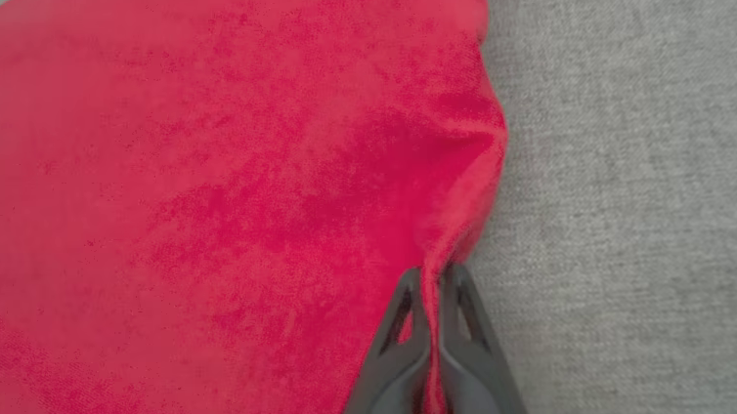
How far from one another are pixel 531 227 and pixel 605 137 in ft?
0.096

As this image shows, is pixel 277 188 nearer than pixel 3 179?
Yes

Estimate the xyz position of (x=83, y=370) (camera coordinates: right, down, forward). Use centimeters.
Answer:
(-7.1, 4.1, 13.0)

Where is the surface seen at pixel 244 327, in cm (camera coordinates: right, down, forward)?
(-2.9, 2.9, 12.0)

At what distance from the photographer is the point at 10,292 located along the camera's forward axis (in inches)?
5.66

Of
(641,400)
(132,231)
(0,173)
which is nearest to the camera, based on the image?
(641,400)

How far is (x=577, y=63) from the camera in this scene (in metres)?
0.122

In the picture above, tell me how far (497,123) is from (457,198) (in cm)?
2.2

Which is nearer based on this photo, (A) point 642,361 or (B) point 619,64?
(A) point 642,361

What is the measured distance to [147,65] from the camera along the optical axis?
154 mm

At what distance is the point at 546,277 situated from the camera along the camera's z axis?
10.6cm

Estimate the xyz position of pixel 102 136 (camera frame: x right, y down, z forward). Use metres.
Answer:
(-0.078, -0.021, 0.151)

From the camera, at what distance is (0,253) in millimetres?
149

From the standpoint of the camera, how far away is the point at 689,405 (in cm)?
8.7

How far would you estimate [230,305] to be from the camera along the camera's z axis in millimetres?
123

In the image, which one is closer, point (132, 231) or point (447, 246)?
point (447, 246)

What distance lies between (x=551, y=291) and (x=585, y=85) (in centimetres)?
5.4

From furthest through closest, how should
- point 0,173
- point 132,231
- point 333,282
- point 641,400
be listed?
point 0,173 → point 132,231 → point 333,282 → point 641,400

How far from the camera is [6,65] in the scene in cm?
17.2

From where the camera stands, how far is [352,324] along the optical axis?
112 millimetres

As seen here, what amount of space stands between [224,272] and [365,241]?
0.037 metres

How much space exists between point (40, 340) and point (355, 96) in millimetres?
104
